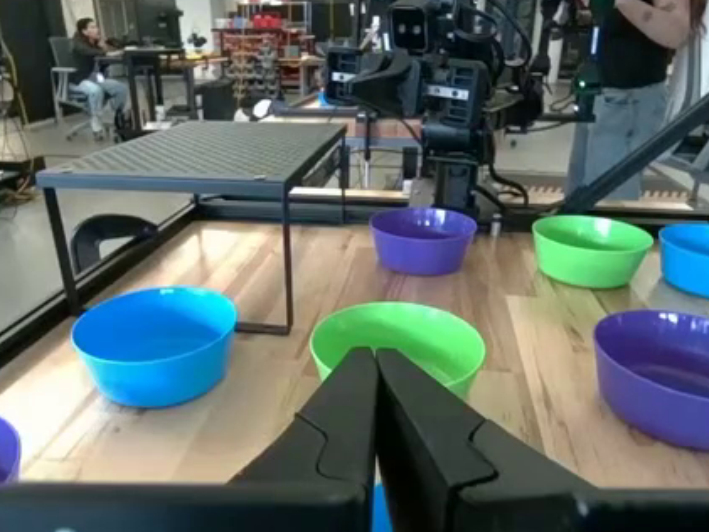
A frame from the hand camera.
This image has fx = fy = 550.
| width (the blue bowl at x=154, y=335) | 10.7 centimetres |
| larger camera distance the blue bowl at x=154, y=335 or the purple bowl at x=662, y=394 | The blue bowl |
